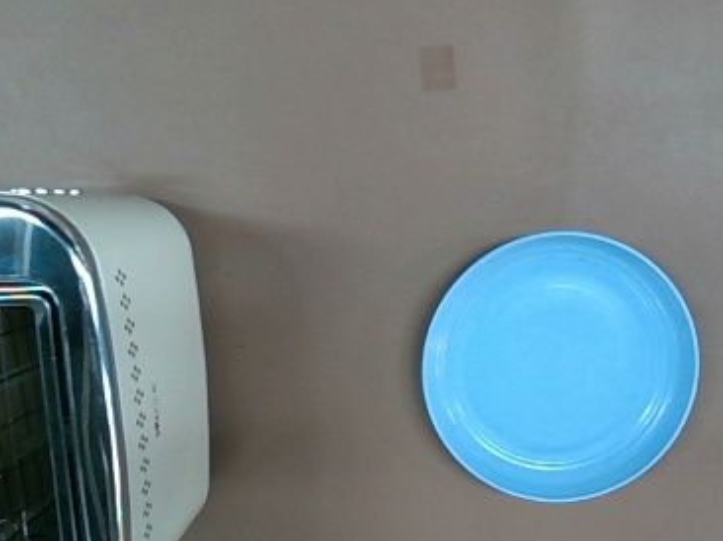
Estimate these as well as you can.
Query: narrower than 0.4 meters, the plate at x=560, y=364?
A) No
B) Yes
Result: B)
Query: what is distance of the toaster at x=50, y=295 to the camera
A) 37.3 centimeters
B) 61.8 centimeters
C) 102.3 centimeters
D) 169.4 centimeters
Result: A)
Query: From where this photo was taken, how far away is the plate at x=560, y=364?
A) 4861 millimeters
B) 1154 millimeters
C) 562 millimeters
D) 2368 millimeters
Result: C)
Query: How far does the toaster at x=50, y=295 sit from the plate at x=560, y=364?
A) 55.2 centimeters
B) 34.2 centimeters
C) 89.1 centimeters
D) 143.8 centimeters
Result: B)
